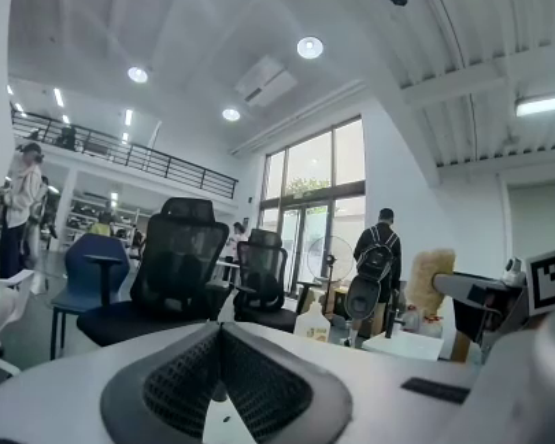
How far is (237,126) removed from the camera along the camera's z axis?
6186mm

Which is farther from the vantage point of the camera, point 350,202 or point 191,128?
point 191,128

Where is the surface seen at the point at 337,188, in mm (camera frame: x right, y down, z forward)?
(1318, -716, 4589)

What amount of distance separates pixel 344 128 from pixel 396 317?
4562mm

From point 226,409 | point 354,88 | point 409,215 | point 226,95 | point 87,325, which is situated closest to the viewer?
point 226,409

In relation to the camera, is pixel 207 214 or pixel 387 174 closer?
pixel 207 214

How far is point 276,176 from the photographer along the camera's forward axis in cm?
623.0

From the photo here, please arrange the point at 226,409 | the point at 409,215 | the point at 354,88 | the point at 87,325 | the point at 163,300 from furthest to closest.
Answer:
the point at 354,88 > the point at 409,215 > the point at 163,300 > the point at 87,325 > the point at 226,409

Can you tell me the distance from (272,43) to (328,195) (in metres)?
3.53

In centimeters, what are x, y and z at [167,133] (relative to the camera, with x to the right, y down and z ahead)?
(-316.5, -272.1, 532.0)

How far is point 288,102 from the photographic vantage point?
5.25 meters

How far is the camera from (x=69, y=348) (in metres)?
0.77

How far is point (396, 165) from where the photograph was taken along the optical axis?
357.0cm

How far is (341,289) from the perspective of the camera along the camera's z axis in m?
3.79

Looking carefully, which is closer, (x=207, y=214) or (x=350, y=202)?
(x=207, y=214)

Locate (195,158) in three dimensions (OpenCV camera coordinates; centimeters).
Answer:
(-247.7, -201.7, 590.7)

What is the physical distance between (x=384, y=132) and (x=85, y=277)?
4.82 metres

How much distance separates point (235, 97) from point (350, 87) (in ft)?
9.82

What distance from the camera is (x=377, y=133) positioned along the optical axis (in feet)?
12.86

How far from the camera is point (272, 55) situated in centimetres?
397.6

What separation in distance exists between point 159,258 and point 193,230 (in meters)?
0.26

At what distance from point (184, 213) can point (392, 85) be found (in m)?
2.06

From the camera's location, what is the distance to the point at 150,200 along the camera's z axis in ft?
16.41
